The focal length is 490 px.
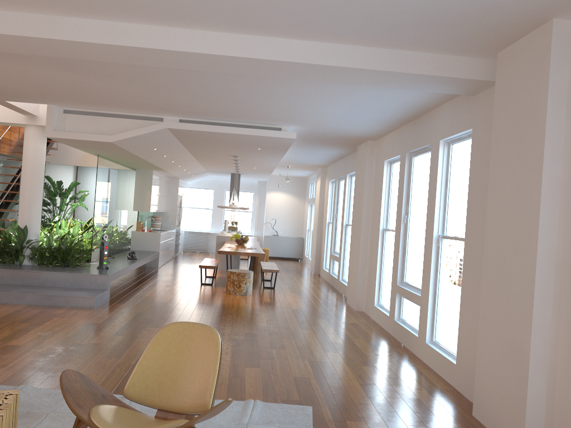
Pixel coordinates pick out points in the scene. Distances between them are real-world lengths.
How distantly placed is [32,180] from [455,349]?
21.9ft

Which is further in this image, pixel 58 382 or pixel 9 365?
pixel 9 365

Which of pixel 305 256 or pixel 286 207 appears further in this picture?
pixel 286 207

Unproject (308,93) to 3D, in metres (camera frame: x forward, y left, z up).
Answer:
(5.10, -0.23, 1.24)

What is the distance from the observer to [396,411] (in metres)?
3.77

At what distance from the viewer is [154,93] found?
18.4 feet

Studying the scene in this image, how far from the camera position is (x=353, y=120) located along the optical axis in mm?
6338

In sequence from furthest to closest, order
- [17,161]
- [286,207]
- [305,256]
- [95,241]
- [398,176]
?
[286,207], [305,256], [17,161], [95,241], [398,176]

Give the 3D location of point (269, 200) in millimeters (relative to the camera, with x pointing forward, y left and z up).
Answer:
(16344, 544, 433)

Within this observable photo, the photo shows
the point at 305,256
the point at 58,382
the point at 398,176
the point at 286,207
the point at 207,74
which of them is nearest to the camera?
the point at 58,382

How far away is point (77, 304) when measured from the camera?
6662 mm

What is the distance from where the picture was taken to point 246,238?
1089cm

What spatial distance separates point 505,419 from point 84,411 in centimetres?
267

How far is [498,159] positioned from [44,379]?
3904 millimetres

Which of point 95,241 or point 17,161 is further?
point 17,161

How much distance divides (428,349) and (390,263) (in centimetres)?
192

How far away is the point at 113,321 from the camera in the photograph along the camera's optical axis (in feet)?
19.7

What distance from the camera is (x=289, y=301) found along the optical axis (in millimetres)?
8286

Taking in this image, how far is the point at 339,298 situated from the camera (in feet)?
29.3

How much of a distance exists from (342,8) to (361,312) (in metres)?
5.44

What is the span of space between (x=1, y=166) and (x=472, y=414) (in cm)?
1000

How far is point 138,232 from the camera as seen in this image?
11.5 m

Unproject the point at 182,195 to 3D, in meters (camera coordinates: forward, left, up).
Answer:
(15.06, 3.13, 0.57)
